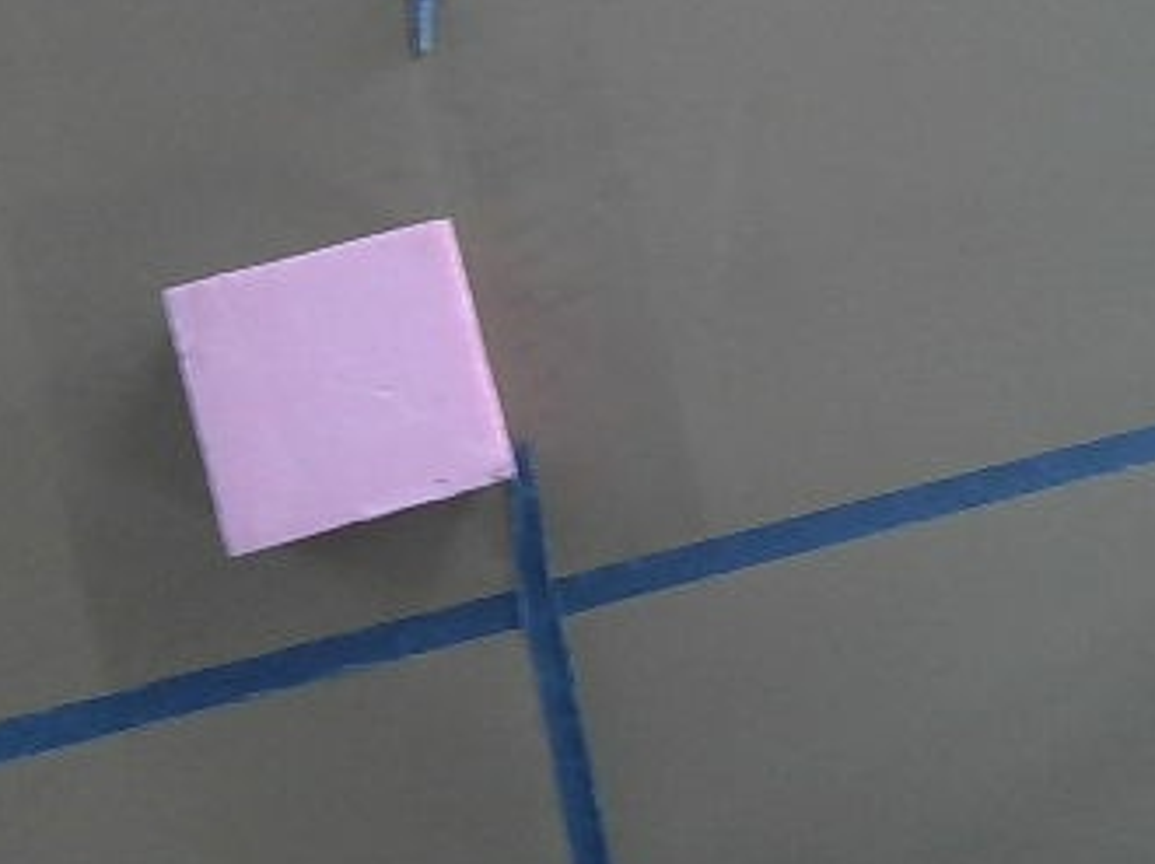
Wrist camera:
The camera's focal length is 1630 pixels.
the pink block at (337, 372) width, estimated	6.2 centimetres
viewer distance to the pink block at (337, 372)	35.2 centimetres
